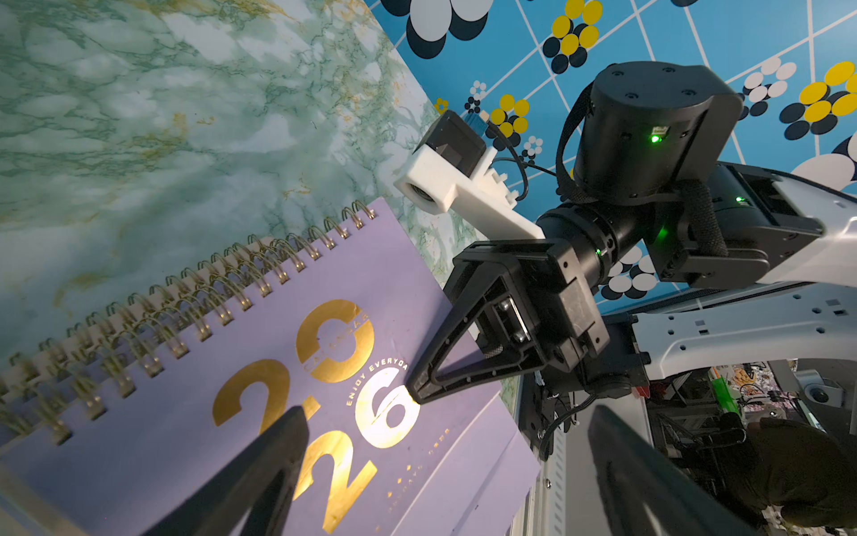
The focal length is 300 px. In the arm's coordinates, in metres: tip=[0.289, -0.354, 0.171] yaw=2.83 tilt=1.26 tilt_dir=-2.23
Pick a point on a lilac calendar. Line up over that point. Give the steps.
Lilac calendar: pixel (194, 445)
Spot straight below the gripper: (318, 444)
Offset right in the picture ≈ -0.046 m
Offset up in the picture ≈ -0.002 m
Picture right, in the arm's axes = (cos(yaw), sin(yaw)) = (cos(2.83), sin(2.83)) = (-0.952, 0.307)
Picture up, in the arm's axes = (-sin(yaw), cos(yaw)) = (-0.307, -0.952)
Move = offset right · picture right + offset up · picture up = -0.046 · (-0.952, 0.307) + (-0.002) · (-0.307, -0.952) = (0.044, -0.012) m
Goal = tip + move = (0.289, -0.354) + (0.044, -0.012) = (0.333, -0.366) m
Length of the move = √(0.044² + (-0.012)²) = 0.046 m
Lined up before the move (within 0.02 m)? 0.046 ≥ 0.02, so no
